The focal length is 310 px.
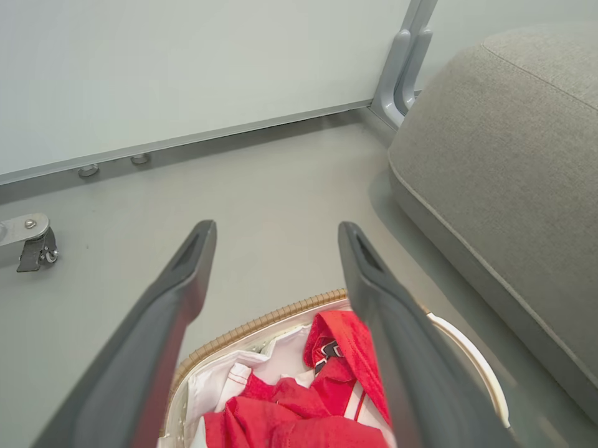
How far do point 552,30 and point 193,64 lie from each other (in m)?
0.50

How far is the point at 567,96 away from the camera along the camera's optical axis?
0.33 meters

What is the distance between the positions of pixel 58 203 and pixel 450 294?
2.324 ft

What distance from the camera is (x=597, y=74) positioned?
33.0cm

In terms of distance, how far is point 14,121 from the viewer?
0.38 meters

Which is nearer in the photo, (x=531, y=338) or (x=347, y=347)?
(x=347, y=347)

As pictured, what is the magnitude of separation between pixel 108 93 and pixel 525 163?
0.56 m

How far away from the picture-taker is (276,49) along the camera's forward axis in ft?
1.70

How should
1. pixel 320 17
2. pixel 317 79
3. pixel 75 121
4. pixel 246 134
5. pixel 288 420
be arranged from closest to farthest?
1. pixel 288 420
2. pixel 75 121
3. pixel 320 17
4. pixel 317 79
5. pixel 246 134

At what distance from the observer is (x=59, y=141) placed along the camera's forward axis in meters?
0.44

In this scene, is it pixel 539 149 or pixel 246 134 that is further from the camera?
pixel 246 134

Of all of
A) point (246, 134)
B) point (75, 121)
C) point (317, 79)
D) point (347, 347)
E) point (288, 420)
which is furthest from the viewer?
point (246, 134)

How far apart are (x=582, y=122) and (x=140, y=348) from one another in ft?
1.41

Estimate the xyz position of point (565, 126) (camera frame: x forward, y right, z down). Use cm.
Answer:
(32.7, 27.6, -10.1)

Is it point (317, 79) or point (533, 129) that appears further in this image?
point (317, 79)

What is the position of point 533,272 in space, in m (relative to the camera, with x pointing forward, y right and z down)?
(0.385, 0.280, 0.058)

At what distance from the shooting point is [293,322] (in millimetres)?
326

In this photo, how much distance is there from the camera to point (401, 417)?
6.4cm

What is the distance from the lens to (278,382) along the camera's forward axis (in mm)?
338

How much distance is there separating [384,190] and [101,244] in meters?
0.55

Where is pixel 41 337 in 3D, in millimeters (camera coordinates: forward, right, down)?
(379, -352, 158)

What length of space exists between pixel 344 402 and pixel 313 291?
0.19 metres

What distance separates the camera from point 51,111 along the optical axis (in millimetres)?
402
